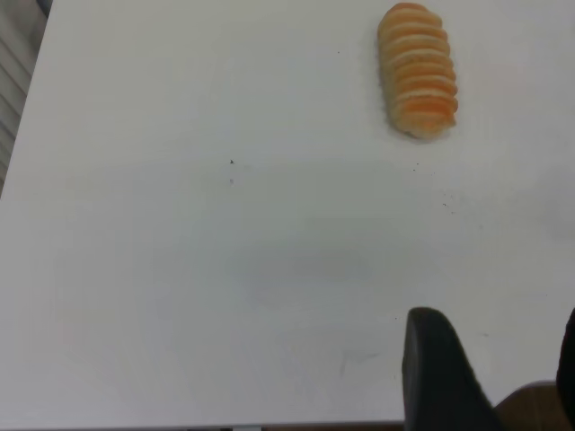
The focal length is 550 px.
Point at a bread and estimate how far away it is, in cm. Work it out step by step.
Location: (418, 75)
Edges: (382, 76), (452, 64)
Span in pixels = √((452 − 382)² + (76 − 64)²) = 71 px
True span ≈ 6.4 cm
Distance from the camera = focal length × true span ÷ span in pixels = 550 × 6.4 ÷ 71 = 49.6 cm
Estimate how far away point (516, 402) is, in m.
0.40
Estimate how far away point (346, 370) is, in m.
0.41
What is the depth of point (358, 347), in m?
0.42
